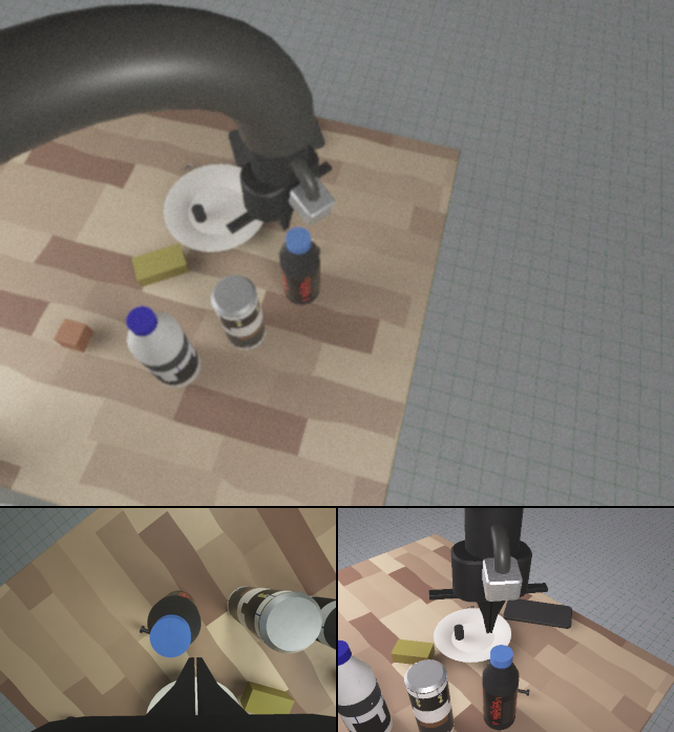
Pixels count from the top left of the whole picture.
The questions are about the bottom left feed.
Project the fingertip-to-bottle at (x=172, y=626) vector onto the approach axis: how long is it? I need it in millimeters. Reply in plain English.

Estimated 39 mm.

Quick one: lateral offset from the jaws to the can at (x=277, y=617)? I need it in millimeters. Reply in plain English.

That's 67 mm right.

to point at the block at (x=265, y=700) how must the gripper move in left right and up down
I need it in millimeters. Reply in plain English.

109 mm right and 133 mm down should do it.

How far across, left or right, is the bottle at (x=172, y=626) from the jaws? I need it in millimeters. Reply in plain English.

I'd say 17 mm left.

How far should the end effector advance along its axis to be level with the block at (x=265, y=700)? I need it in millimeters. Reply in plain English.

170 mm ahead.

